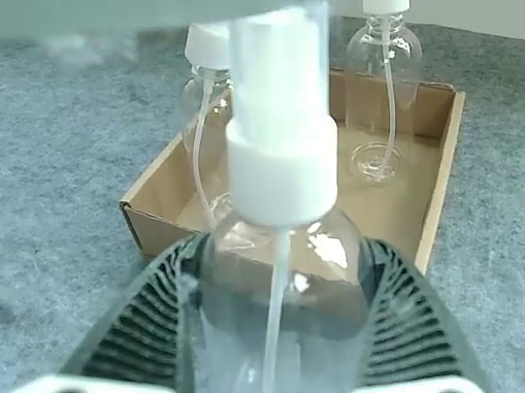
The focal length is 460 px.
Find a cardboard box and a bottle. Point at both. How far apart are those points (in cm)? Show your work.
Cardboard box: pixel (398, 213), depth ≈ 27.2 cm
Bottle: pixel (385, 51), depth ≈ 24.1 cm
Difference in the image plane ≈ 8.9 cm
Depth difference = 27.2 − 24.1 = 3.1 cm
Distance = √(difference in the image plane² + depth difference²) = √(8.9² + 3.1²) = 9.4 cm
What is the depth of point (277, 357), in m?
0.109
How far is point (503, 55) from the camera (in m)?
0.397
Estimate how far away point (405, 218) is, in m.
0.268
